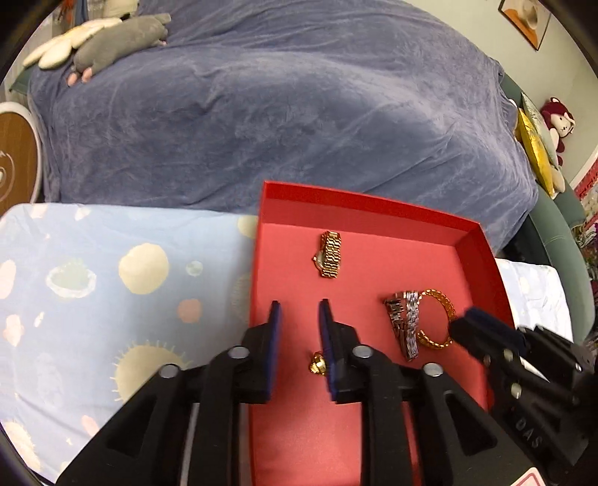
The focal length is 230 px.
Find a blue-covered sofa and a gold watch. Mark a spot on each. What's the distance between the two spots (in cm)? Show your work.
Blue-covered sofa: at (299, 111), depth ≈ 49.9 cm
Gold watch: at (330, 255), depth ≈ 18.4 cm
Difference across the image ≈ 34.9 cm
Depth difference = 49.9 - 18.4 = 31.5 cm
Total distance = sqrt(difference across the image^2 + depth difference^2) = sqrt(34.9^2 + 31.5^2) = 47.0 cm
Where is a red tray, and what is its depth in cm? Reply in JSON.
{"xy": [370, 209], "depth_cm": 19.1}
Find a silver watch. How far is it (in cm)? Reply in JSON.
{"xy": [405, 323], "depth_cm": 16.4}
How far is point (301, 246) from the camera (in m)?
0.197
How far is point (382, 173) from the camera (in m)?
0.607
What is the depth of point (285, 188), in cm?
16.9
